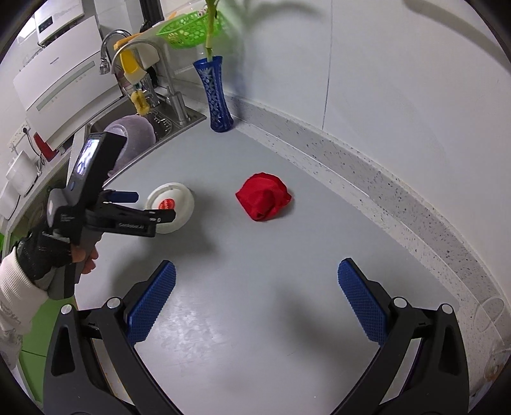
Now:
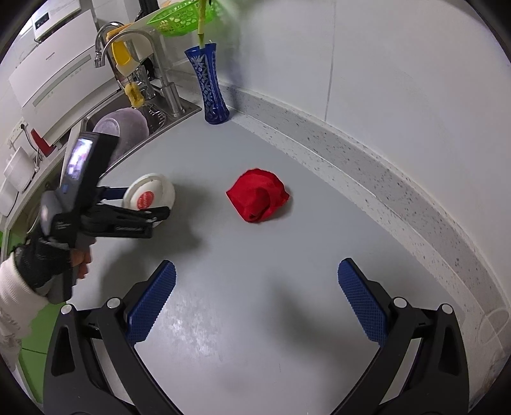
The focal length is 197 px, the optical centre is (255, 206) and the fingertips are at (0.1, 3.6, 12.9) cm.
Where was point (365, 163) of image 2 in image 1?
[359, 167]
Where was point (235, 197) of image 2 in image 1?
[244, 197]
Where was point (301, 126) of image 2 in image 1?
[300, 134]
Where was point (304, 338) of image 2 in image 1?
[305, 338]
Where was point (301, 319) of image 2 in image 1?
[303, 319]
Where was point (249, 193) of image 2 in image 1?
[256, 194]
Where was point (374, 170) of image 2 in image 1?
[367, 173]
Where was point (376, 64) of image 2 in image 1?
[368, 77]
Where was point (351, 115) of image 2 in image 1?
[346, 124]
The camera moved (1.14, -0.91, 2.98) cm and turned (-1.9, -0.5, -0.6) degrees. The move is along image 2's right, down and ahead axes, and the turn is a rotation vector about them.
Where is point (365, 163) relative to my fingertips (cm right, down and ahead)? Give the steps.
Same point in image 1: (359, 167)
Lens distortion: too large to triangulate
Depth by eye ≈ 24.3 cm
Right of the camera ≈ 15.6 cm
Down from the camera ≈ -6.1 cm
From the fingertips = (right, down, depth) - fingertips = (15.6, -6.1, 24.3) - (0.1, 3.6, 12.9) = (15.5, -9.7, 11.4) cm
Between the fingers? no
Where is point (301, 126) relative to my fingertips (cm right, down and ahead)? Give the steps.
Same point in image 1: (300, 134)
Lens distortion: small
Corrected for the turn = (300, 134) rotated by (1.9, 0.5, 0.6) degrees = (303, 127)
Disparity in x = 303 - 301 = 2 px, too small to triangulate
Depth by eye ≈ 30.1 cm
Right of the camera ≈ 7.6 cm
Down from the camera ≈ -13.3 cm
From the fingertips = (right, down, depth) - fingertips = (7.6, -13.3, 30.1) - (0.1, 3.6, 12.9) = (7.5, -16.9, 17.2) cm
Between the fingers? no
